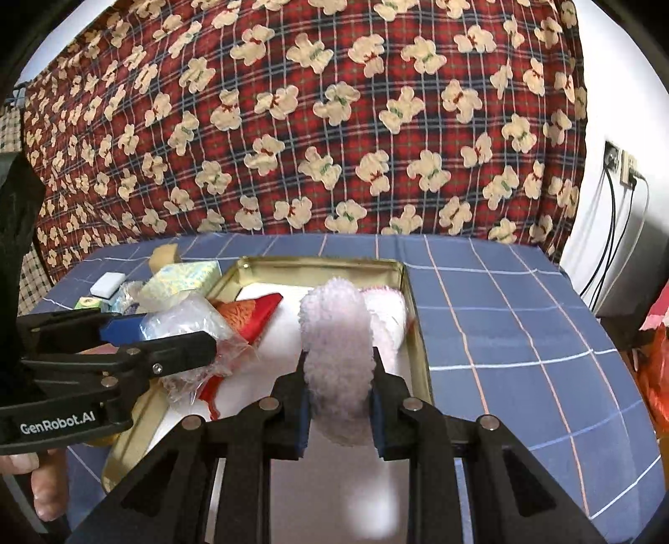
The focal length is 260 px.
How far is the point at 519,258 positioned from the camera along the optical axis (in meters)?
0.383

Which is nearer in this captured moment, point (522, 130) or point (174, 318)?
point (174, 318)

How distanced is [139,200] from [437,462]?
0.649 m

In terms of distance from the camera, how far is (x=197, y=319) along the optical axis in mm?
134

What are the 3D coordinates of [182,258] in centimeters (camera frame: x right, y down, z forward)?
(-28.9, -5.5, 41.3)

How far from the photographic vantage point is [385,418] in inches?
2.85

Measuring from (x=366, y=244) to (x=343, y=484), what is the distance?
0.362 meters

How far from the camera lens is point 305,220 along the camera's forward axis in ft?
1.536

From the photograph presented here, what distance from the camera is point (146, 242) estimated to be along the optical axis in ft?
1.610

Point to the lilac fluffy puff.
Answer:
[338, 342]

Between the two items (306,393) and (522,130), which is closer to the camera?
(306,393)

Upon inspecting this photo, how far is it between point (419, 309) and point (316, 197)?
0.273m

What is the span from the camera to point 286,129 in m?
0.357

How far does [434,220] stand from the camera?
0.439 m

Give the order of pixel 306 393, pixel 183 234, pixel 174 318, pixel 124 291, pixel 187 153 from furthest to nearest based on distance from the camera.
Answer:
pixel 183 234 → pixel 187 153 → pixel 124 291 → pixel 174 318 → pixel 306 393

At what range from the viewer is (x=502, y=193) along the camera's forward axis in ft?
1.254

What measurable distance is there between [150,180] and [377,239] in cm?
48.5

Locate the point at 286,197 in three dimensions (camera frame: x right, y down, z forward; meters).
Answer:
(-0.093, -0.165, 0.441)
